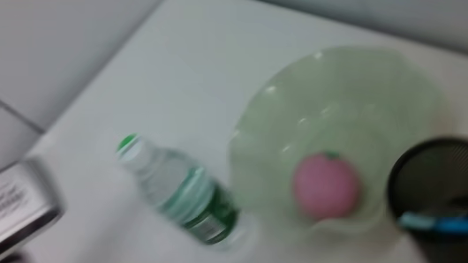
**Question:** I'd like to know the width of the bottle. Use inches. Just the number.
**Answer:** 2.3

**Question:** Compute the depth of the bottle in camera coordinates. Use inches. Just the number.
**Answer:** 19.5

